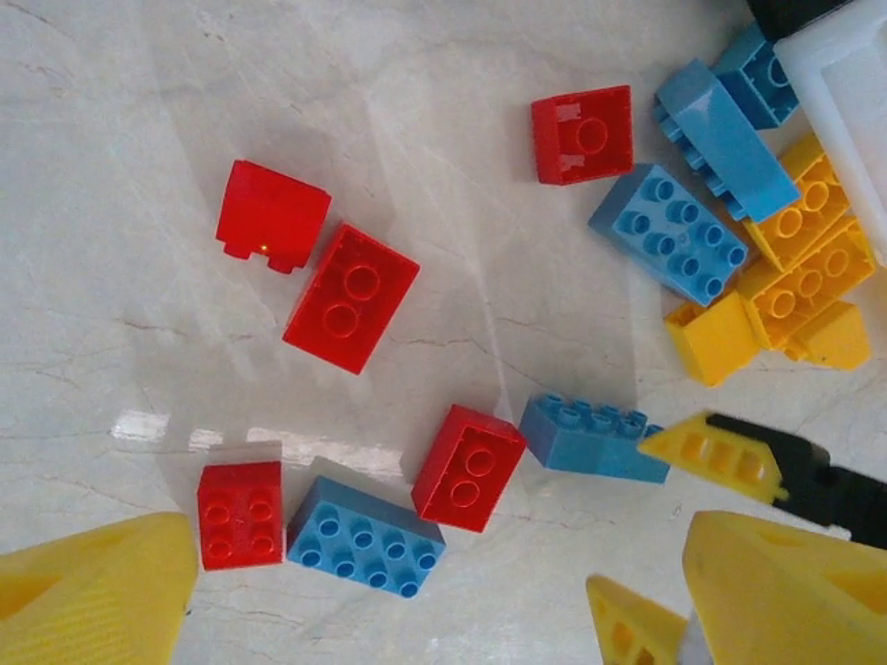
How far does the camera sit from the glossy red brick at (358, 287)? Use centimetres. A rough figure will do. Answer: I'd say 20 cm.
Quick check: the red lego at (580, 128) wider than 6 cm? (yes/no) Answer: No.
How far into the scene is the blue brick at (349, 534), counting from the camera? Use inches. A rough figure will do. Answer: It's 9 in away.
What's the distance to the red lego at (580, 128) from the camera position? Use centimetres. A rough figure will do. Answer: Estimated at 20 cm.
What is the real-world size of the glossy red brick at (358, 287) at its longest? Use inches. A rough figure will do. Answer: It's 2 in long.
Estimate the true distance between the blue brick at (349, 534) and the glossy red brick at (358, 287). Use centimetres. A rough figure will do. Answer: 11 cm
